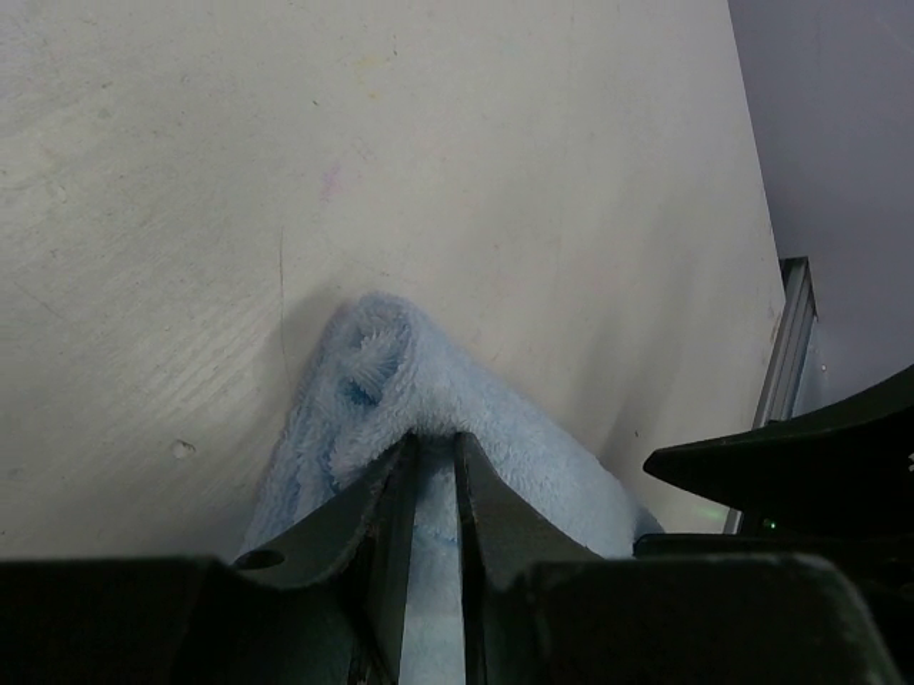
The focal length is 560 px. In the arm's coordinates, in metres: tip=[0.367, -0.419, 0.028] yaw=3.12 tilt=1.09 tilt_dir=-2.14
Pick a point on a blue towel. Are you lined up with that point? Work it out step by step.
Blue towel: pixel (386, 377)
Where the gripper would land, going straight down: (435, 438)
Error right in the picture ≈ -0.017 m
Error up in the picture ≈ 0.017 m
Picture right, in the arm's axes = (cos(yaw), sin(yaw)) = (cos(3.12), sin(3.12)) = (-1.000, 0.022)
Picture up, in the arm's axes = (-sin(yaw), cos(yaw)) = (-0.022, -1.000)
Move = error right · picture right + error up · picture up = -0.017 · (-1.000, 0.022) + 0.017 · (-0.022, -1.000) = (0.017, -0.017) m
New position = tip + move = (0.367, -0.419) + (0.017, -0.017) = (0.384, -0.436) m
Length of the move = √(0.017² + (-0.017)²) = 0.024 m
Lined up (within 0.02 m)? 0.024 ≥ 0.02, so no
